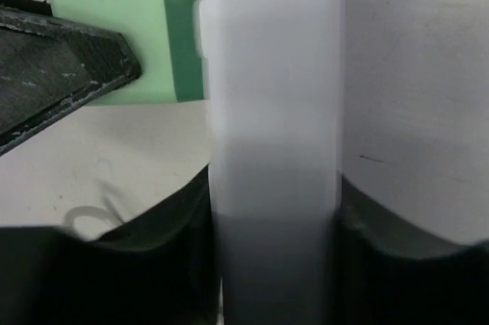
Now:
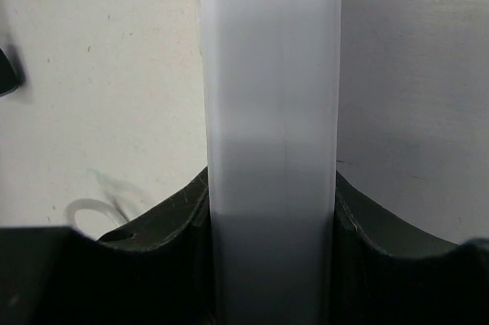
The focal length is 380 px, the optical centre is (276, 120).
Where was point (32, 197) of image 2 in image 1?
[37, 185]
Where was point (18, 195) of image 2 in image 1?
[22, 183]
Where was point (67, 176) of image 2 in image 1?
[77, 165]
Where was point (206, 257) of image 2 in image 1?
on the gripper
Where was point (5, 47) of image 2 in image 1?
hidden
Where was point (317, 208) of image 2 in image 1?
moved
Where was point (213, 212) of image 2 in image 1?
on the gripper
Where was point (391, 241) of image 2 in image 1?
on the gripper
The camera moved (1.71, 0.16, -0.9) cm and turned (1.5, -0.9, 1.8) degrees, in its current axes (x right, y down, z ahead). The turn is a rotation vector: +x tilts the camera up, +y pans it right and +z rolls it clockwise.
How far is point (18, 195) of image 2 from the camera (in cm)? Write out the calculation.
Match in image 1: (22, 183)
Lens distortion: small
Without the rotation = (22, 183) rotated by (-1.5, 0.9, -1.8) degrees = (32, 200)
Parallax in x = 32 − 18 = 14 px
Pixels from centre = 32 − 276 = -244 px
Depth = (focal length × move right − pixels from centre × move ahead) / parallax = (380 × 1.71 − (-244) × (-0.9)) / 14 = (649.8 − 219.6) / 14 = 430.2 / 14 = 30.7 cm
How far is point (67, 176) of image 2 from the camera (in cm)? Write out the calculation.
Match in image 1: (77, 165)
Lens distortion: small
Without the rotation = (77, 165) rotated by (-1.5, 0.9, -1.8) degrees = (85, 181)
Parallax in x = 85 − 67 = 18 px
Pixels from centre = 85 − 276 = -191 px
Depth = (focal length × move right − pixels from centre × move ahead) / parallax = (380 × 1.71 − (-191) × (-0.9)) / 18 = (649.8 − 171.9) / 18 = 477.9 / 18 = 26.5 cm
